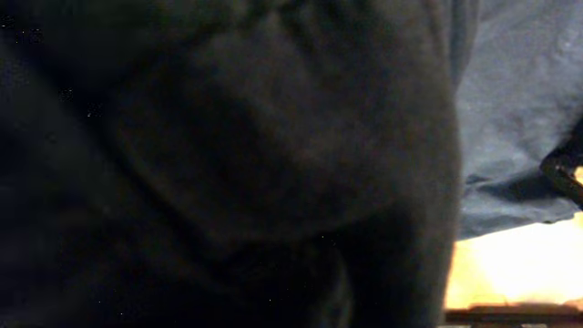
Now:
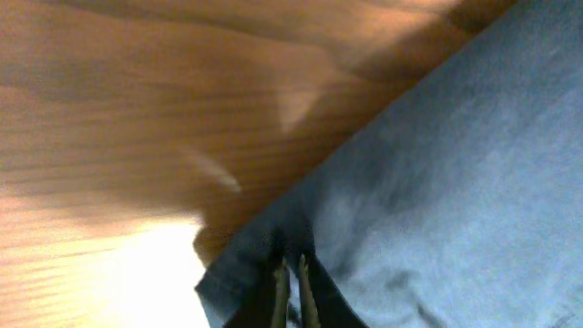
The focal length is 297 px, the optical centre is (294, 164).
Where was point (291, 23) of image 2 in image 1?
out of view
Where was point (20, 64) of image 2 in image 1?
out of view
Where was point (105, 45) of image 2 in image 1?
out of view
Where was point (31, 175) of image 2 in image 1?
out of view
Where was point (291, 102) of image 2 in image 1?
out of view
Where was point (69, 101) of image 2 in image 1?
out of view
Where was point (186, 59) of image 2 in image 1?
out of view
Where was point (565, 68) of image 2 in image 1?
out of view
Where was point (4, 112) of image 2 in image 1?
out of view
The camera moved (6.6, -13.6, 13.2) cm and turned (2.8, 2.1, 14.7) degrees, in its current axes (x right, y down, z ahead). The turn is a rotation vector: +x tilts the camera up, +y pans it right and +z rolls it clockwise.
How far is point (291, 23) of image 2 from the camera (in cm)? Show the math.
In image 1: out of view, so can't triangulate
Depth: about 8.3 cm
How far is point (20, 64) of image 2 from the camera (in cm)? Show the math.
In image 1: out of view, so can't triangulate
Depth: about 7.0 cm
